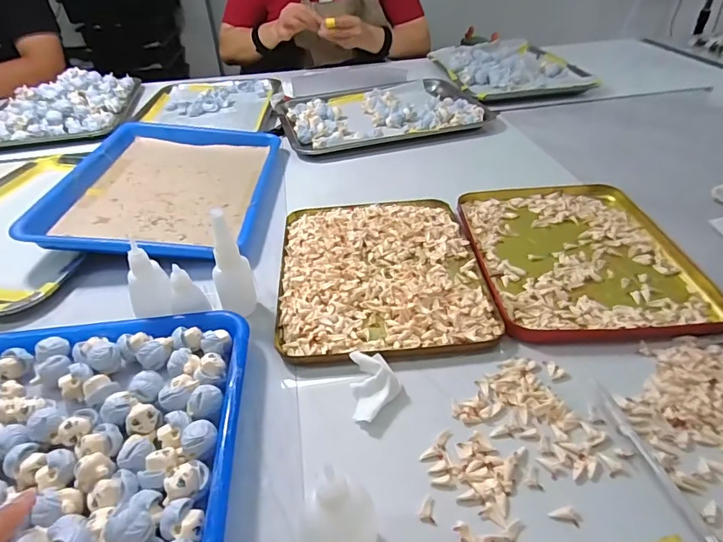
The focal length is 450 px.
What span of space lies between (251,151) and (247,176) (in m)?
0.08

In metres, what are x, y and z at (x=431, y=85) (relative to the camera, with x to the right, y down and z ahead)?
(0.145, -0.385, 0.946)

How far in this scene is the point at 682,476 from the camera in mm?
293

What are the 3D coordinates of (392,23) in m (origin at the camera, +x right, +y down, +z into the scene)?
(0.079, -0.636, 1.170)

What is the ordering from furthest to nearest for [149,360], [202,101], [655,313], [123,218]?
1. [202,101]
2. [123,218]
3. [655,313]
4. [149,360]

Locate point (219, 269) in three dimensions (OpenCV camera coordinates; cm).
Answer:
(-12.7, -0.1, 40.4)

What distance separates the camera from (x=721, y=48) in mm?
1092

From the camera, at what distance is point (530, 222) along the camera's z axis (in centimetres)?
54.0

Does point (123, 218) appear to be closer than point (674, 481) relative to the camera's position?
No

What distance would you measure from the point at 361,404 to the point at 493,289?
6.80 inches

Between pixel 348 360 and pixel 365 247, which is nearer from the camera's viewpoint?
pixel 348 360

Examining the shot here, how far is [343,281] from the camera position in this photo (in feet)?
1.48

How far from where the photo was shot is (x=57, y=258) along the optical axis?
0.51 metres

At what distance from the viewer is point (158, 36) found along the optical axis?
199.3cm

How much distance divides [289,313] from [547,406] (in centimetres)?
22.9

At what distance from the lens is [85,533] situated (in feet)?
0.80

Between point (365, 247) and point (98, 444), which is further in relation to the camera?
point (365, 247)

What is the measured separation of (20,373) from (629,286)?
550 millimetres

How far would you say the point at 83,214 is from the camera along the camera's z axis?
55.4 centimetres

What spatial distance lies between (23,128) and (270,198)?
52.4cm

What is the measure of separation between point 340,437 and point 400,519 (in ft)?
0.23

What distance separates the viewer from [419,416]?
342 millimetres

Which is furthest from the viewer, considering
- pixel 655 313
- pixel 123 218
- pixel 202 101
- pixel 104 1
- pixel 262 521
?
pixel 104 1
